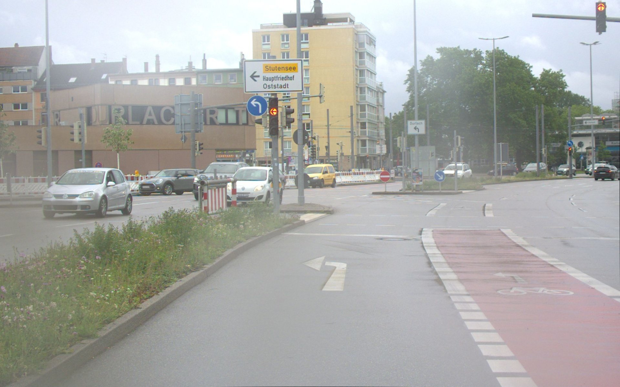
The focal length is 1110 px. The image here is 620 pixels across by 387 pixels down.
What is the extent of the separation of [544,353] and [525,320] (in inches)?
77.4

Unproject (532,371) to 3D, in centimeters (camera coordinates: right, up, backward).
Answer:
(167, -135, -825)

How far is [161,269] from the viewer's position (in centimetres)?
1326

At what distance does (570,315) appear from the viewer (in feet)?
37.3

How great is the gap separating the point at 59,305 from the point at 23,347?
2.41m

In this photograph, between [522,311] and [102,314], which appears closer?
[102,314]

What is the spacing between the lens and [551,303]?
12.4 meters

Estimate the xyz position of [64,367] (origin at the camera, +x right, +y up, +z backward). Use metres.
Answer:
(-1.68, -1.23, -7.67)

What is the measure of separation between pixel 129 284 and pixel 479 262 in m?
6.93

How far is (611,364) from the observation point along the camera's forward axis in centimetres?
859

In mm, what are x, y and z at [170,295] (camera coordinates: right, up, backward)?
(-1470, -1133, -11854)

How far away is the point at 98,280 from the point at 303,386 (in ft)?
17.4

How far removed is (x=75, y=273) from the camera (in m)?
12.5

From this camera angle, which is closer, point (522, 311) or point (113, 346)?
point (113, 346)

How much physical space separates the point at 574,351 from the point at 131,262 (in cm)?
556

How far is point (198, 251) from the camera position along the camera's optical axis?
16.4 meters

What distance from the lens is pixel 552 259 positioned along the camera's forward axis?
59.2 ft

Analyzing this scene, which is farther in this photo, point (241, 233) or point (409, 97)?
point (409, 97)

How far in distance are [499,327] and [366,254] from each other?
8.05 metres

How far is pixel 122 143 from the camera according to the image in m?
70.7

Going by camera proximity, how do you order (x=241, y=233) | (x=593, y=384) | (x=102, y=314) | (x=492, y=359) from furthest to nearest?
1. (x=241, y=233)
2. (x=102, y=314)
3. (x=492, y=359)
4. (x=593, y=384)

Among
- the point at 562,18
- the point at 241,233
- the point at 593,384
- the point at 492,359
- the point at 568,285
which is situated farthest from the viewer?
the point at 562,18

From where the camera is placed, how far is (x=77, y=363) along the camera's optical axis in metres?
7.88
